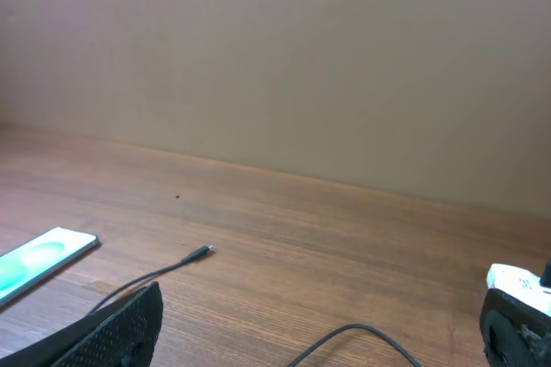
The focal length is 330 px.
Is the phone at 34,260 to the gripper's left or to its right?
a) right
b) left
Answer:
b
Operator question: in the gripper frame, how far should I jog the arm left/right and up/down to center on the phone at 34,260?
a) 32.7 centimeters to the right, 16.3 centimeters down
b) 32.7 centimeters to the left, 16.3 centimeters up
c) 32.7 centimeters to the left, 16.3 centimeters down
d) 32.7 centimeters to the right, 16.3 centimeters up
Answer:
c
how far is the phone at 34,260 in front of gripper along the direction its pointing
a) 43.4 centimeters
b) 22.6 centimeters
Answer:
b
